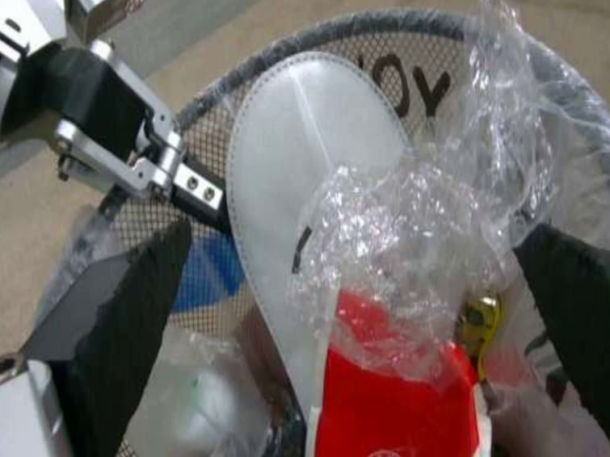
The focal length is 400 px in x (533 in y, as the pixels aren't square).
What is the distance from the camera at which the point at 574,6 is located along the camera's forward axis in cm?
103.4

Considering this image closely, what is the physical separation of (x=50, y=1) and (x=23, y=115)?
4.3 cm

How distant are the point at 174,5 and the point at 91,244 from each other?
1662 mm

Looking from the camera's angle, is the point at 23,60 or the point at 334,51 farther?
the point at 334,51

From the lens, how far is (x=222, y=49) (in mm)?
1284

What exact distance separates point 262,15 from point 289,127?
4.220 feet

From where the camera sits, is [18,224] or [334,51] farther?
[18,224]

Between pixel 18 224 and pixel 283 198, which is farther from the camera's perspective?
pixel 18 224

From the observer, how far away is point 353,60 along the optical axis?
0.699 feet

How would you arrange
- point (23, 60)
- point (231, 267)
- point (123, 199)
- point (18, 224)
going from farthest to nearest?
point (18, 224) → point (231, 267) → point (123, 199) → point (23, 60)

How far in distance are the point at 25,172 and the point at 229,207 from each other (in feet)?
3.63

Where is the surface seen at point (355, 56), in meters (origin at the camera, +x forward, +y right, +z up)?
(0.212, 0.027, 0.070)

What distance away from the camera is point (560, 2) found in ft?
3.48

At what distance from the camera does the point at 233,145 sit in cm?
21.8

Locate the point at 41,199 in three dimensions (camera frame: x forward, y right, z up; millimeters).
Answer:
(983, -635, 52)

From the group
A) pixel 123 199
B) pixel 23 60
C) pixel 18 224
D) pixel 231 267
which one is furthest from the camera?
pixel 18 224

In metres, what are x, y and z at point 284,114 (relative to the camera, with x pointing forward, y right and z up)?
(0.214, -0.010, 0.046)

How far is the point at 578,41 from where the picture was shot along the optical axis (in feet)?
3.07

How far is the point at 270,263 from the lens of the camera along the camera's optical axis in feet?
0.74

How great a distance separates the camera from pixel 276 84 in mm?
213

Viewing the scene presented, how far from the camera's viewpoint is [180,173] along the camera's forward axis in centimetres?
21.2

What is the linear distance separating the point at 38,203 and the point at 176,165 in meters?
0.96

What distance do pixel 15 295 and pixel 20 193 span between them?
312 millimetres
